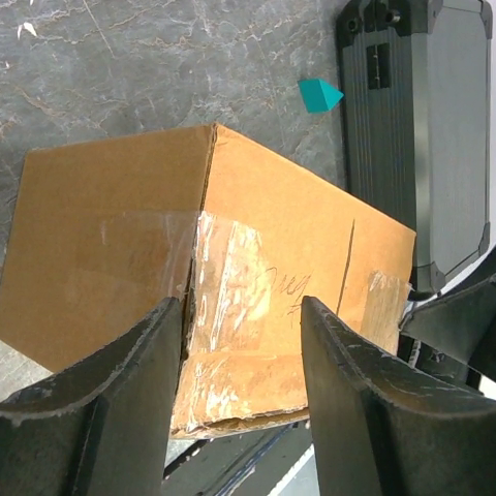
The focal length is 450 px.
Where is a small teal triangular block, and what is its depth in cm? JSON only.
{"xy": [320, 97], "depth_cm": 44.4}
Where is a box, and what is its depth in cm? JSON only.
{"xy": [175, 212], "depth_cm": 16.4}
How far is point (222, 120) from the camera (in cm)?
37.6
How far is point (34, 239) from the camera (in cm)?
23.8
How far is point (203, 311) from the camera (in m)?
0.157
